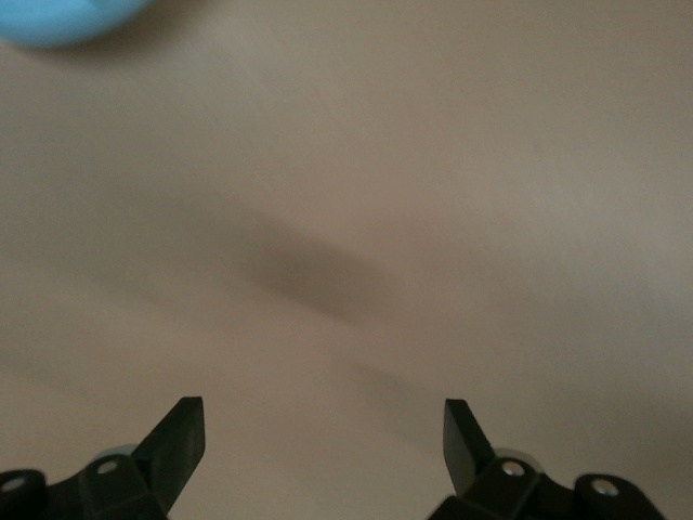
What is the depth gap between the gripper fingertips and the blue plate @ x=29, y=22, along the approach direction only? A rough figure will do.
45 mm

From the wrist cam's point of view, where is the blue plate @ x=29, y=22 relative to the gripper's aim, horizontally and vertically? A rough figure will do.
left: 139 mm, up: 172 mm

